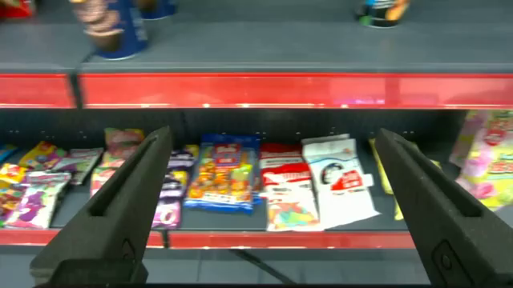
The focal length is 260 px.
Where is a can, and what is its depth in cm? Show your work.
Pixel: (380, 13)
Edges: (356, 14), (403, 14)
Span in pixels = 403 - 356 = 47 px
Actual span ≈ 6.8 cm
Distance from the camera = focal length * actual span / span in pixels = 260 * 6.8 / 47 = 37.6 cm
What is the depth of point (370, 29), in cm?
38.1
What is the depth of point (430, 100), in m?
0.306
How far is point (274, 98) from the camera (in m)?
0.308
